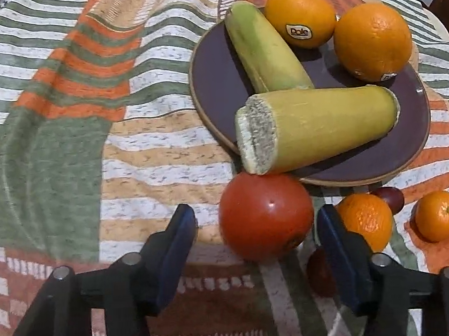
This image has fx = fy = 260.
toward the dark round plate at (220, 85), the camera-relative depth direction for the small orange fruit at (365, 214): farther
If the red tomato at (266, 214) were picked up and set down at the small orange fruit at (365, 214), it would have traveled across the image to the right.
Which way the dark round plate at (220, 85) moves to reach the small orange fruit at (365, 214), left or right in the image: right.
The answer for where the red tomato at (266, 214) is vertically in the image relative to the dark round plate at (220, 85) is down.
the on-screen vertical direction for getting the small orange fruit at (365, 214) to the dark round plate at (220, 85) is up
